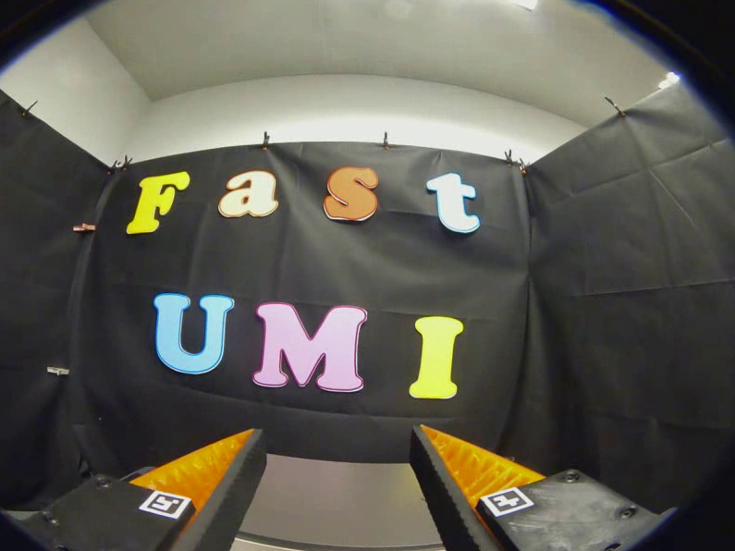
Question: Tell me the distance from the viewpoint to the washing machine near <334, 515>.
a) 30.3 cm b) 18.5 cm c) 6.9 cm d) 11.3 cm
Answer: a

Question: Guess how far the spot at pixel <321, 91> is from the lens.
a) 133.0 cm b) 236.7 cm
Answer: a

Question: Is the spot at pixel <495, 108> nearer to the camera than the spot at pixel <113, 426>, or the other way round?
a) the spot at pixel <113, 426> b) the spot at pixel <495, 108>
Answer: a

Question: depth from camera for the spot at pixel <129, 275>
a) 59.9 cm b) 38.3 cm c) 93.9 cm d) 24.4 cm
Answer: c

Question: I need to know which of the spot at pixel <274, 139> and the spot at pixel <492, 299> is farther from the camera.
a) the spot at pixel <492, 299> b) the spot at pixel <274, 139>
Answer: b

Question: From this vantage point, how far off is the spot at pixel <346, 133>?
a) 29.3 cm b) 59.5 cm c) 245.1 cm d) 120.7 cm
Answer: d

